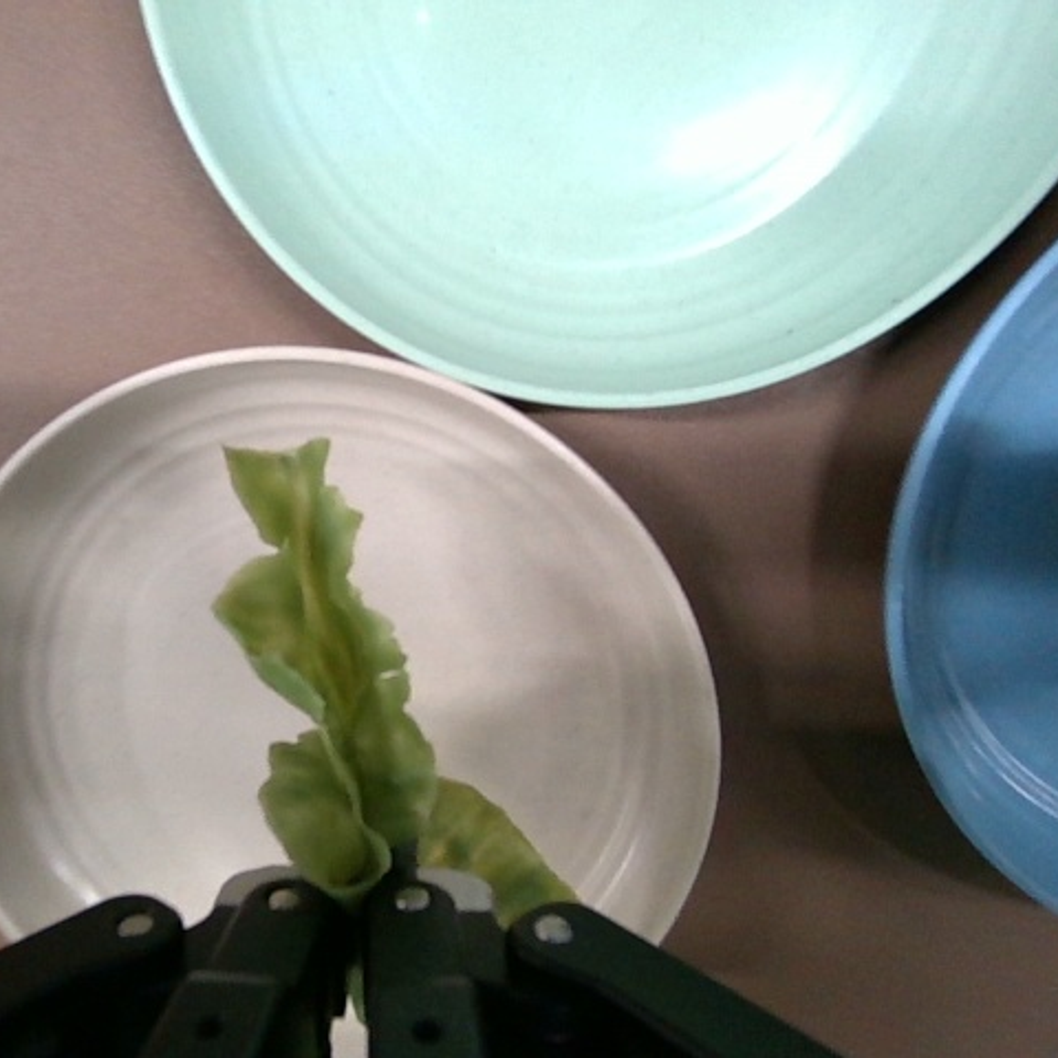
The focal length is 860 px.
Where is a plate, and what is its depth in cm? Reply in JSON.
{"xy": [609, 203], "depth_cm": 18.9}
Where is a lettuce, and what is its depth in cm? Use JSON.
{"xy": [355, 792], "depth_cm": 12.6}
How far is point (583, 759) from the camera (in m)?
0.222
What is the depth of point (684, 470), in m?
0.207
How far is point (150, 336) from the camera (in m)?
0.215
